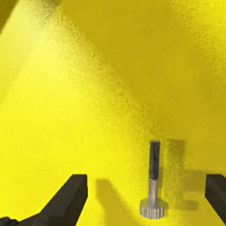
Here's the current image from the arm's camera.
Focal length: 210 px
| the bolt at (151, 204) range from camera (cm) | 14.6 |
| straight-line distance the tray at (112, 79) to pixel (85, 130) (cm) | 4.3 |
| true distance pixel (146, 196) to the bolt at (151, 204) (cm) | 1.4 |
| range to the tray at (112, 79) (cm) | 15.8 |
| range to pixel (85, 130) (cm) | 16.1 |
